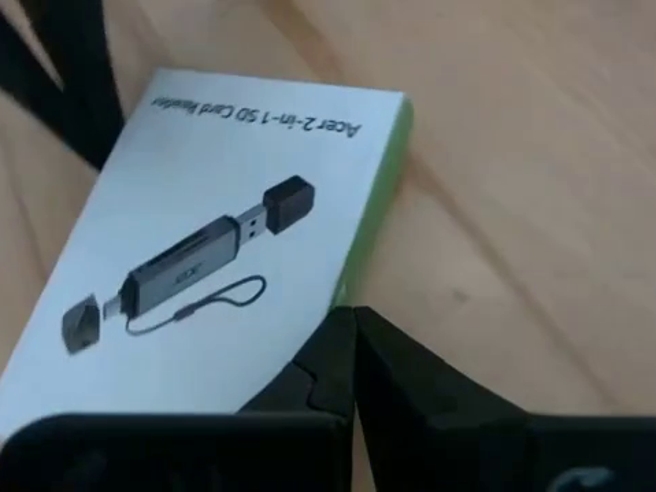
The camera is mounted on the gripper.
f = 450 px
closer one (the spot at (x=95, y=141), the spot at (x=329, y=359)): the spot at (x=329, y=359)
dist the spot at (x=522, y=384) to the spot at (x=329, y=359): 7 centimetres
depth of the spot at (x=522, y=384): 12 centimetres
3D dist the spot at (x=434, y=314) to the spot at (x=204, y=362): 6 centimetres
